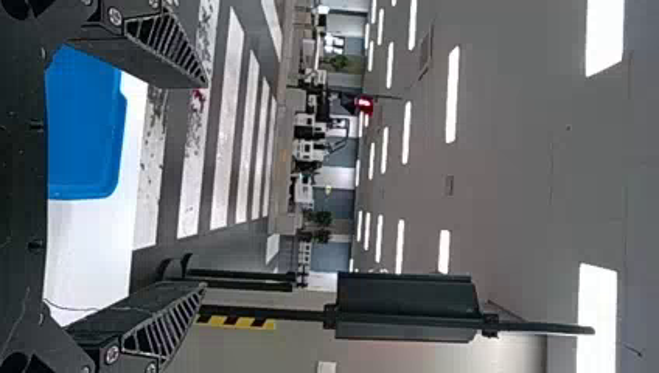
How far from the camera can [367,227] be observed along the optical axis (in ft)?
33.68

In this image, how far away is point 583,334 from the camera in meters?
1.61

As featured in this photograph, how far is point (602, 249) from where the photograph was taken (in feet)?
6.35

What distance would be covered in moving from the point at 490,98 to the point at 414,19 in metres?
4.12

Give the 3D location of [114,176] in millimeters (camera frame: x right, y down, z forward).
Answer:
(-240, -10, 371)

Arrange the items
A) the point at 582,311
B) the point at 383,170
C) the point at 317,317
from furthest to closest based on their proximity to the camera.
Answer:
the point at 383,170
the point at 582,311
the point at 317,317

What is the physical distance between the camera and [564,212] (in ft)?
7.41

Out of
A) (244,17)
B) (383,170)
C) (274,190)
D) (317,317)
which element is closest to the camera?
(317,317)

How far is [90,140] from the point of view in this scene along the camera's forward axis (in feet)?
1.20

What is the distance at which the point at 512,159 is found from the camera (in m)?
2.96

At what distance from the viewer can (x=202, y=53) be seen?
269.8cm

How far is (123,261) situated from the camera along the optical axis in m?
0.53

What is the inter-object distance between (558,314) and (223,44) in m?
3.49

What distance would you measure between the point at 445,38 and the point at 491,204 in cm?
293.4

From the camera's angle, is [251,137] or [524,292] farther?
[251,137]

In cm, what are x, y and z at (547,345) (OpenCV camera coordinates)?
(151.7, 112.0, 231.8)

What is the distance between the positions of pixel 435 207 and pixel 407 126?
2441mm

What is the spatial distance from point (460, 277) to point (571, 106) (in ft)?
4.93

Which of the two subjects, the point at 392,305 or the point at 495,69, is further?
the point at 495,69

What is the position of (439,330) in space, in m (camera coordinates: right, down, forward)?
(0.543, 0.723, 1.665)

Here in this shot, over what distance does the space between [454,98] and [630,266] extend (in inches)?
120.73

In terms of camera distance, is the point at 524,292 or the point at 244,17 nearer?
the point at 524,292

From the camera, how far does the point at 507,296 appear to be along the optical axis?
286.2 cm
